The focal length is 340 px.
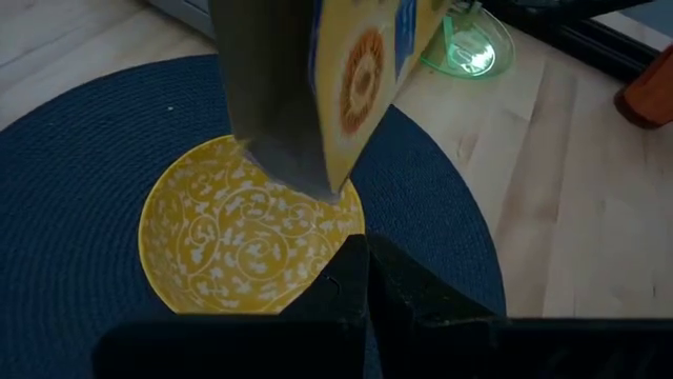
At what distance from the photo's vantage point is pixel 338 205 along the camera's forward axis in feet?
0.703

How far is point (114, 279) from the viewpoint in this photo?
210 mm

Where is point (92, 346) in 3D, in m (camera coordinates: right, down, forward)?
(-0.140, 0.087, 0.191)

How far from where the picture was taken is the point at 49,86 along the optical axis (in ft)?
0.885

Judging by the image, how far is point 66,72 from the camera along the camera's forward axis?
28.0cm

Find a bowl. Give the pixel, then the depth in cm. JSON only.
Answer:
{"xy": [247, 227], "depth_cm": 22.4}

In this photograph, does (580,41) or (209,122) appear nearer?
(209,122)

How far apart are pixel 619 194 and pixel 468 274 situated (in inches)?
8.39

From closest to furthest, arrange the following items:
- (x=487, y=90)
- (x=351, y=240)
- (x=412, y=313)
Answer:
(x=412, y=313), (x=351, y=240), (x=487, y=90)

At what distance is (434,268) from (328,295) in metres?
0.209

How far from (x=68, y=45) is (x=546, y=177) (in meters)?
0.456

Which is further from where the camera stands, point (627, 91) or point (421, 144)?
point (627, 91)

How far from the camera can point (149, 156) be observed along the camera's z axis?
255 millimetres

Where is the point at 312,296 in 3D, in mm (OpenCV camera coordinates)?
(-5, 20, 66)

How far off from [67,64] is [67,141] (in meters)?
0.084

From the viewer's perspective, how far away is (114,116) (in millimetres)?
265

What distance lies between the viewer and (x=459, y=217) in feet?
0.931

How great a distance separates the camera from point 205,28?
31.4cm
